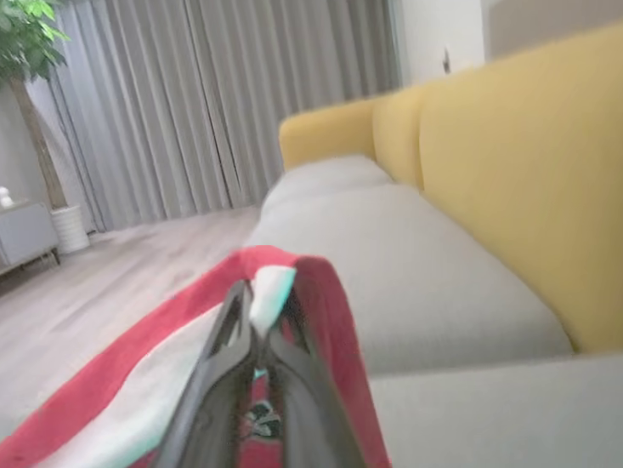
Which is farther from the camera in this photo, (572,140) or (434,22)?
(434,22)

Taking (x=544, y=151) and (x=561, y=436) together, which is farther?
(x=544, y=151)

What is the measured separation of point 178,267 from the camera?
2238 mm

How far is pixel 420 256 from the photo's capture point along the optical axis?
78.9 centimetres

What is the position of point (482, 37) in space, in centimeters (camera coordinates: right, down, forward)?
(62.4, -72.2, 166.6)

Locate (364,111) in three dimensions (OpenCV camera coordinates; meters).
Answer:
(0.316, -0.751, 2.697)

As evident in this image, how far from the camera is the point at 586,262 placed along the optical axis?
56.8 centimetres

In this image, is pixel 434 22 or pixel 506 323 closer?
pixel 506 323

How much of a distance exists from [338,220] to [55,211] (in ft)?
9.067

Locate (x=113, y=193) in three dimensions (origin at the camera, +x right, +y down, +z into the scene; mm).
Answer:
(-1866, -387, 3776)

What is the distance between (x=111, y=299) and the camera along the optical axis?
76.34 inches

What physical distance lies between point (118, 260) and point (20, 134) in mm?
1494

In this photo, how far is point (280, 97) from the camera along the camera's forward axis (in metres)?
3.562

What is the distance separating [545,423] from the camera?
0.340 metres

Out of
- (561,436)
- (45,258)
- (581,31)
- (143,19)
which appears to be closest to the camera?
(561,436)

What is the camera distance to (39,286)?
7.807 ft

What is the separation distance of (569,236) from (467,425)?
1.188ft

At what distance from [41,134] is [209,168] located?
4.479 feet

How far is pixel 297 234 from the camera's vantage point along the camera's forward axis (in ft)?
3.435

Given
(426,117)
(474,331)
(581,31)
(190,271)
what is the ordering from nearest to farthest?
(474,331)
(581,31)
(426,117)
(190,271)

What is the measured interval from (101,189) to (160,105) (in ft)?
3.213

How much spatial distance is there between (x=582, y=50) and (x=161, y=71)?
11.584 feet

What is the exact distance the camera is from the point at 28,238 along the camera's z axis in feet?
8.287
